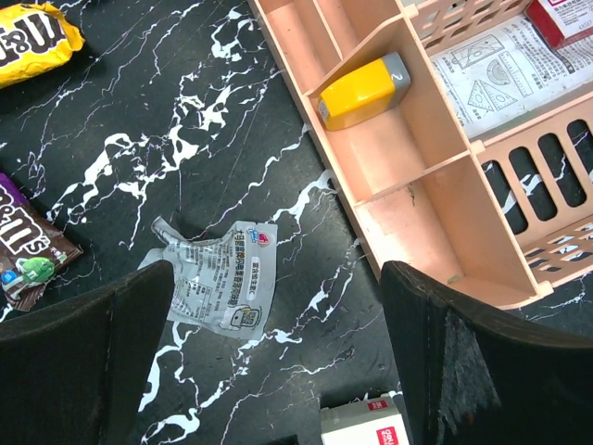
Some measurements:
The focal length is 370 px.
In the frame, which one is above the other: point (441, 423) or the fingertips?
The fingertips

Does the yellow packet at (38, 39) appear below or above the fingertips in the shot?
Above

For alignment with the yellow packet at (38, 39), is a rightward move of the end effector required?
No

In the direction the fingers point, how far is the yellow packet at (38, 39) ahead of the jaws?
~19.7 centimetres

